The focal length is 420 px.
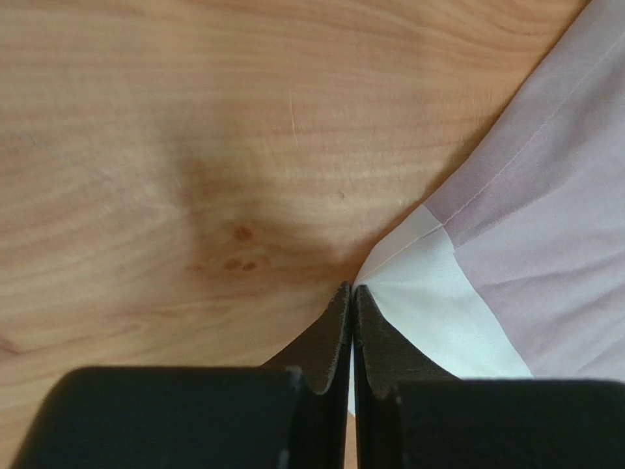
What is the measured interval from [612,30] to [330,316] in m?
0.14

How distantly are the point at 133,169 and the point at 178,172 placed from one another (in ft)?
0.04

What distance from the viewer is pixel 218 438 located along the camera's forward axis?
0.03 m

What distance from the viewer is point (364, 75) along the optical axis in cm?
12.8

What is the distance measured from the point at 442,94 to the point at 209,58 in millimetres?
72

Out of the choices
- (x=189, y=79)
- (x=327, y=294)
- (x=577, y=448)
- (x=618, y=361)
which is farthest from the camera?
(x=618, y=361)

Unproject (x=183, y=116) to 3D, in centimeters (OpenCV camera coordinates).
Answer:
(-3.6, -3.3, 12.3)

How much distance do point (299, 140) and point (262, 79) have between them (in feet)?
0.07

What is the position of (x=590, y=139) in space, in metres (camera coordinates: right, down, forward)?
(0.104, -0.035, 0.148)

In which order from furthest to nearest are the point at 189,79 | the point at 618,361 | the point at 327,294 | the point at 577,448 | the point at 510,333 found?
the point at 618,361 → the point at 510,333 → the point at 327,294 → the point at 189,79 → the point at 577,448

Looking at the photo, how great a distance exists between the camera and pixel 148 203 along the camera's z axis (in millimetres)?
130

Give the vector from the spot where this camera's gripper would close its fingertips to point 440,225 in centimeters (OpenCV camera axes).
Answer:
(3.2, -2.4, 0.0)

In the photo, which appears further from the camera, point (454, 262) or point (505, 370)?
point (505, 370)

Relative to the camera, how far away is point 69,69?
4.53 inches

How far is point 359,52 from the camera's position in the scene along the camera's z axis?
0.412ft

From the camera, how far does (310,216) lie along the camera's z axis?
0.14 metres

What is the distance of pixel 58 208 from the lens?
12.6 cm

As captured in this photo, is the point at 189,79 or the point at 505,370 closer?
the point at 189,79

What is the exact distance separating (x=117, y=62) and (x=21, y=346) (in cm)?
9.1

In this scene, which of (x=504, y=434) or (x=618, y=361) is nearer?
(x=504, y=434)

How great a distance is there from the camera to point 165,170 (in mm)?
127

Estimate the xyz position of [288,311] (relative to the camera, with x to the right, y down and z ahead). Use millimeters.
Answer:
(-8, 27, 151)

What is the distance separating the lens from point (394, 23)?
0.12 m

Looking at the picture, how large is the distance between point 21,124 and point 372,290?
0.11 metres

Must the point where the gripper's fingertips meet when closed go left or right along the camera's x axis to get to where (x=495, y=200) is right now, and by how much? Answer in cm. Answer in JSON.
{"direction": "right", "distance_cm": 5.3}

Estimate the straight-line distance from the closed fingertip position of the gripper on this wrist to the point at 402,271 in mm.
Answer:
20

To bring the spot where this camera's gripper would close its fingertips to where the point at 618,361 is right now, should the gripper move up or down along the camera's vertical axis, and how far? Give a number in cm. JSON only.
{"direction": "down", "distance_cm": 4.4}
